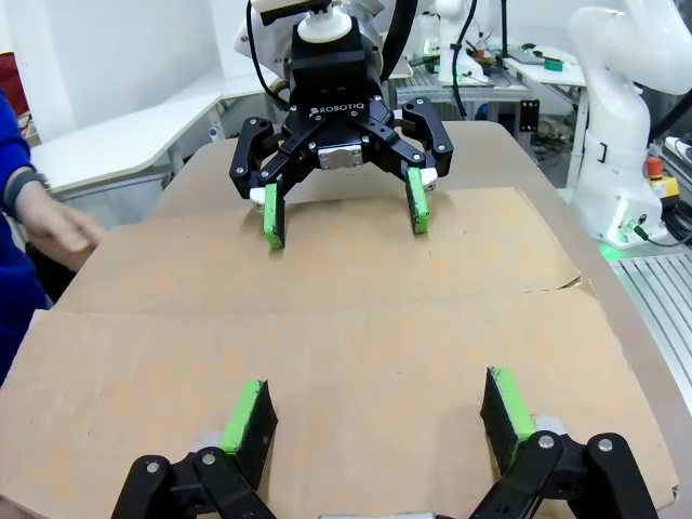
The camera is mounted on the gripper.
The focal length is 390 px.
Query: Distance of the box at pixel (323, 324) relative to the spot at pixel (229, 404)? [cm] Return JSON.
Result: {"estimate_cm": 5.7}
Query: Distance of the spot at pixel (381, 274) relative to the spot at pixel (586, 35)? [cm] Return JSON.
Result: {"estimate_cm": 56.5}
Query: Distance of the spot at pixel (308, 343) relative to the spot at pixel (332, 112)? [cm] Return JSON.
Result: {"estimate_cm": 17.7}
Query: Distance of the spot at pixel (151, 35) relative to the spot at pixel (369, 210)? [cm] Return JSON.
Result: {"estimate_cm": 222.3}
